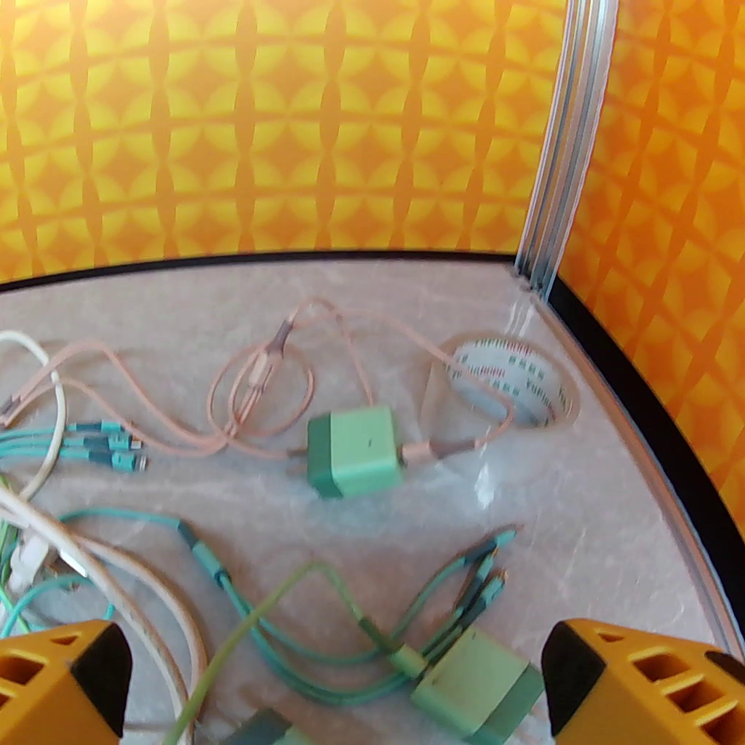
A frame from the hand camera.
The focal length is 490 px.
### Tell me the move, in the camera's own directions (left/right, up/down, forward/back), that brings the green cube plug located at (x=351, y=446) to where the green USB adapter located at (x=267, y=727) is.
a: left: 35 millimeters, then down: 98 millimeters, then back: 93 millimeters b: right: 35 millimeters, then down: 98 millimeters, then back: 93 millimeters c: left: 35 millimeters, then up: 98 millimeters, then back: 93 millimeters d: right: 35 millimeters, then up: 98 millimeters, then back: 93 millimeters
a

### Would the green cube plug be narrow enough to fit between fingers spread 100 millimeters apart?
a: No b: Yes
b

